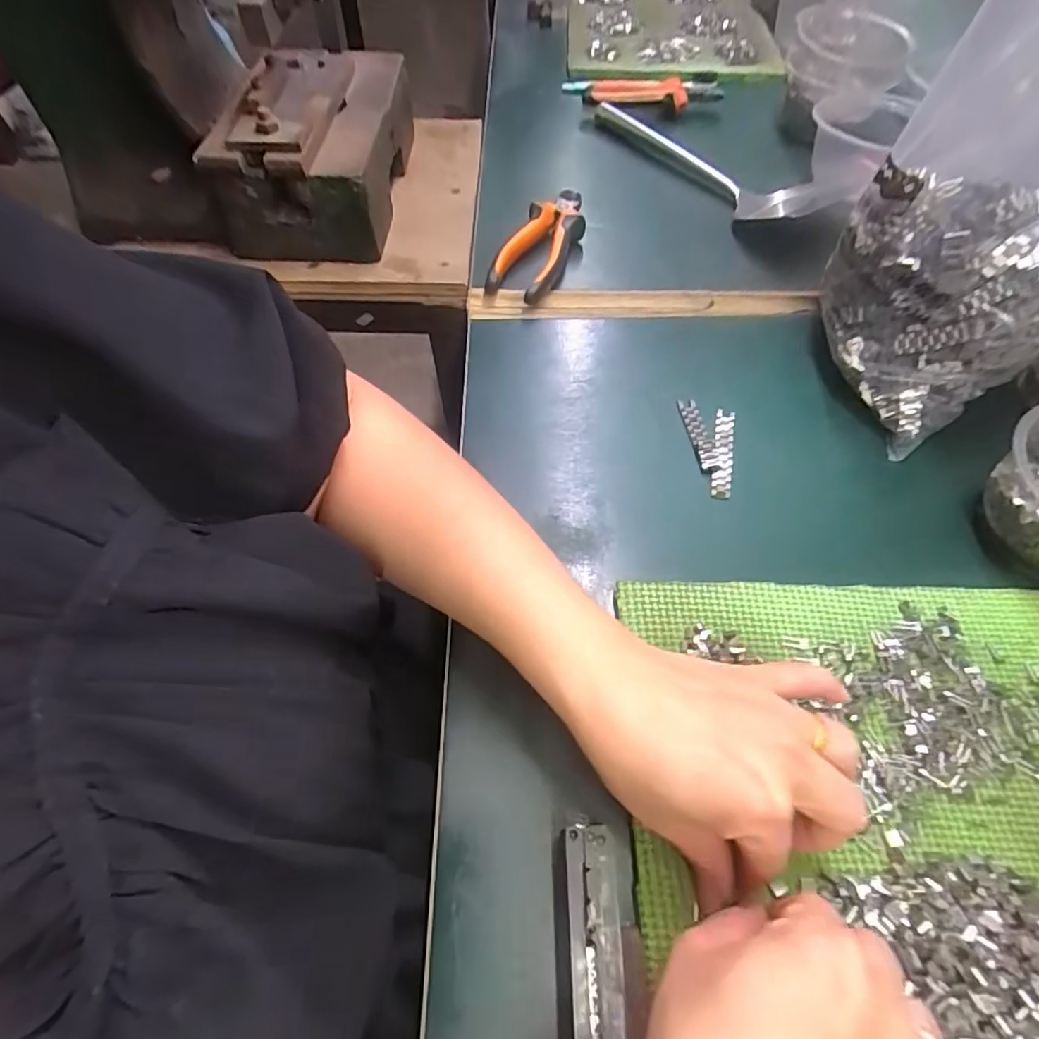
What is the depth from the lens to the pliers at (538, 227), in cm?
49.3
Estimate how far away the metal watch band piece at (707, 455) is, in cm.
39.6
